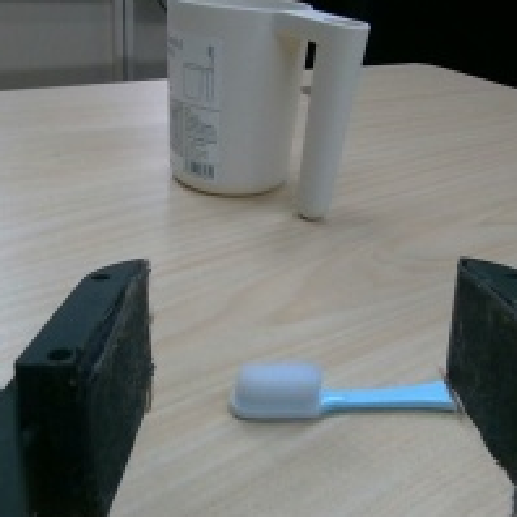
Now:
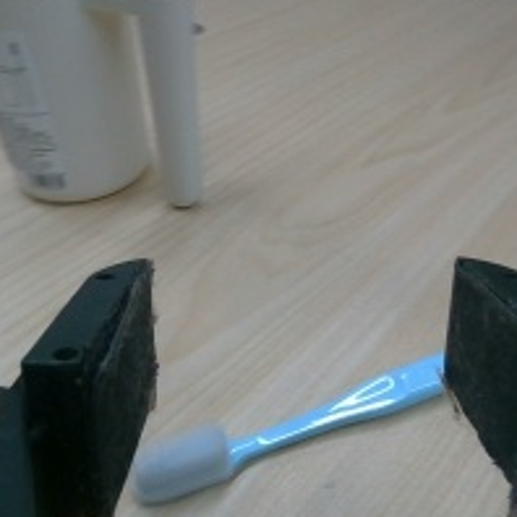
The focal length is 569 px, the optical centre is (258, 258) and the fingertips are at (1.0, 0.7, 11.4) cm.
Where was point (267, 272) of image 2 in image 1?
[375, 282]
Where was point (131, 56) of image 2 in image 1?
[300, 81]
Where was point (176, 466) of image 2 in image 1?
[274, 388]
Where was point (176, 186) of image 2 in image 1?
[308, 199]
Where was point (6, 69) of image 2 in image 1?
[198, 67]
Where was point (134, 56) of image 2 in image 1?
[303, 81]
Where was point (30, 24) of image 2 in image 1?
[228, 35]
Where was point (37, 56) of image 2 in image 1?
[226, 62]
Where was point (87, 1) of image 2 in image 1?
[279, 27]
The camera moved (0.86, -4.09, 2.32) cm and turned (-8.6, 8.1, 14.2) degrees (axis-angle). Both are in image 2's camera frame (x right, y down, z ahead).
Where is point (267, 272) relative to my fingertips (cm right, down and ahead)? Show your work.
In image 1: (375, 282)
Lens distortion: small
Without the rotation = (375, 282) rotated by (8.6, -8.1, -14.2) degrees = (286, 178)
Parallax in y = 178 - 272 = -94 px
Pixels from centre = 178 - 258 = -80 px
Depth = (focal length × move down - pixels from centre × move ahead) / parallax = (569 × (-4.09) - (-80) × 2.32) / (-94) = (-2327.21 - (-185.6)) / (-94) = -2141.61 / (-94) = 22.8 cm
Right of the camera = (x - centre x) × depth / focal length = (267 - 258) × 22.8 / 569 = 0.4 cm
Down from the camera = (y - centre y) × depth / focal length = (272 - 258) × 22.8 / 569 = 0.6 cm
From the fingertips = (right, down, depth) - fingertips = (0.4, 0.6, 22.8) - (1.0, 0.7, 11.4) = (-0.6, -0.1, 11.4) cm
Between the fingers? no
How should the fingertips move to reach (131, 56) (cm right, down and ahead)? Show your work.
In image 1: (300, 81)
Lens distortion: small
Without the rotation = (300, 81) rotated by (8.6, -8.1, -14.2) degrees = (161, -14)
Parallax in y = -14 - 56 = -70 px
Pixels from centre = -14 - 258 = -272 px
Depth = (focal length × move down - pixels from centre × move ahead) / parallax = (569 × (-4.09) - (-272) × 2.32) / (-70) = (-2327.21 - (-631.04)) / (-70) = -1696.17 / (-70) = 24.2 cm
Right of the camera = (x - centre x) × depth / focal length = (131 - 258) × 24.2 / 569 = -5.4 cm
Down from the camera = (y - centre y) × depth / focal length = (56 - 258) × 24.2 / 569 = -8.6 cm
From the fingertips = (right, down, depth) - fingertips = (-5.4, -8.6, 24.2) - (1.0, 0.7, 11.4) = (-6.4, -9.3, 12.8) cm
Between the fingers? no
